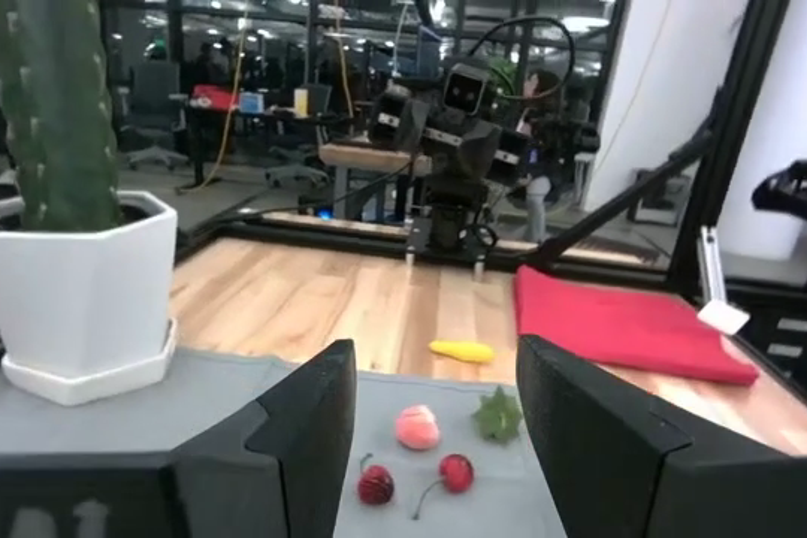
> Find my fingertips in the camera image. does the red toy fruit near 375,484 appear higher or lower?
lower
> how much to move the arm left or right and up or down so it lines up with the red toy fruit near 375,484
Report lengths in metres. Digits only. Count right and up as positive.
-0.019, -0.175
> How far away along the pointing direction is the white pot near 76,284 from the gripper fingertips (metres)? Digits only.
0.213
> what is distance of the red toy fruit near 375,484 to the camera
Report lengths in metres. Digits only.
0.306
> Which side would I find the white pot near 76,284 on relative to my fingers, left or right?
left
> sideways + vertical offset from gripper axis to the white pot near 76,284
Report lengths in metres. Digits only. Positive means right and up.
-0.227, -0.065
